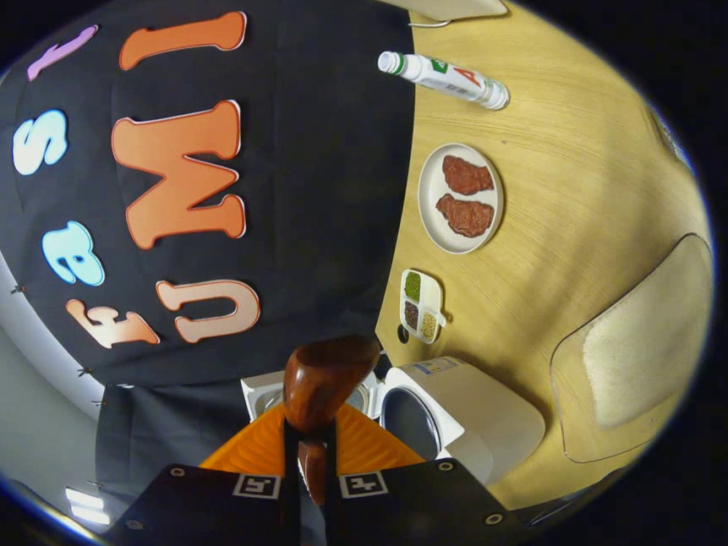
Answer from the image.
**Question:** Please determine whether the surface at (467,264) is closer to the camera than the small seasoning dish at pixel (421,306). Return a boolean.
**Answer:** True

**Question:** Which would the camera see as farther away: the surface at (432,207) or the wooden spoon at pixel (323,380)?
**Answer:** surface at (432,207)

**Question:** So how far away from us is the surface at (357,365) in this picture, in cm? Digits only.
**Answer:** 8.6

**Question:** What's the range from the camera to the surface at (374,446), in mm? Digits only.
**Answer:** 89

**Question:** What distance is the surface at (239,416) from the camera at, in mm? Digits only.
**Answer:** 848

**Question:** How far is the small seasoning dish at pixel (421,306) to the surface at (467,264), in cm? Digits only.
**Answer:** 18.2

